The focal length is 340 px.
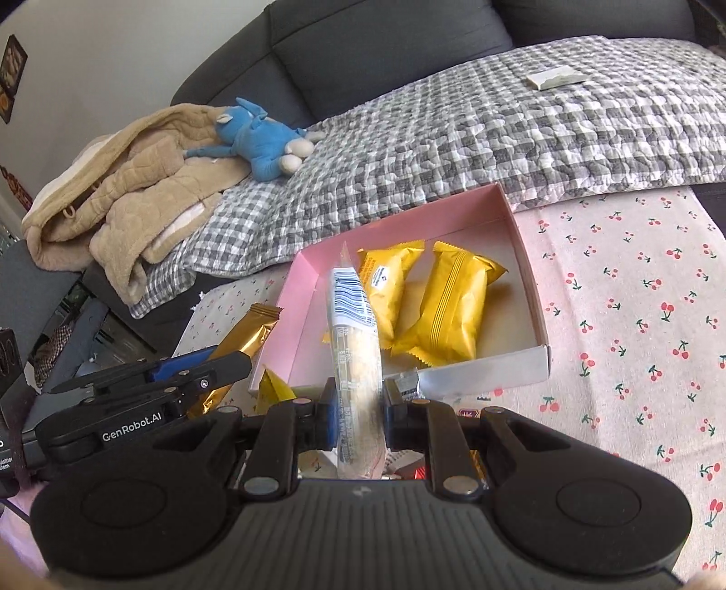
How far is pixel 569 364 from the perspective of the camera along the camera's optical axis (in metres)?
0.208

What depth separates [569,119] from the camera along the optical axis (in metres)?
0.275

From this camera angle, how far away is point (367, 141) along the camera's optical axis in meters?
0.514

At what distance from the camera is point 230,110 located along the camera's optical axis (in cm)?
72.0

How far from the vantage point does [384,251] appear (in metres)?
0.315

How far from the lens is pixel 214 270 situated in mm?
573

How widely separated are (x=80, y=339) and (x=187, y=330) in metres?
0.698

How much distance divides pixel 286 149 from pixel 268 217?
200 millimetres

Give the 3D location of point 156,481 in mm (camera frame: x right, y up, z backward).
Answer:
(-40, -34, -51)

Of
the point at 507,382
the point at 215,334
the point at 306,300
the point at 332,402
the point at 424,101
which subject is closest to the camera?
the point at 332,402

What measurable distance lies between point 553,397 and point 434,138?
0.334m

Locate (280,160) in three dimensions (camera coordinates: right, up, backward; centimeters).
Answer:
(-16.8, 31.2, -65.4)

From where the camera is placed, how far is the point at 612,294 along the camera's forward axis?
8.57 inches

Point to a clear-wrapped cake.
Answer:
[356, 363]

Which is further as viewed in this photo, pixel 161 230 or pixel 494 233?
pixel 161 230

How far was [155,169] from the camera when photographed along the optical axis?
0.747m

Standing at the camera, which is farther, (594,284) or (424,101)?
(424,101)

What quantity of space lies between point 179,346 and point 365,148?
1.505 ft
